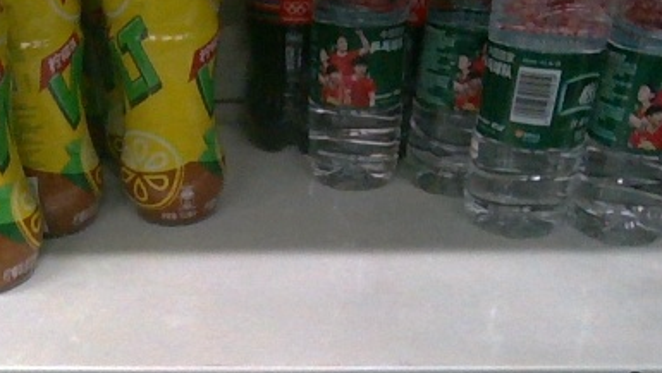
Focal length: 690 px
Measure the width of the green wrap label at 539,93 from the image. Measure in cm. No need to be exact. Approximately 6 cm
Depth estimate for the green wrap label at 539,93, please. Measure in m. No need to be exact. Approximately 0.38 m
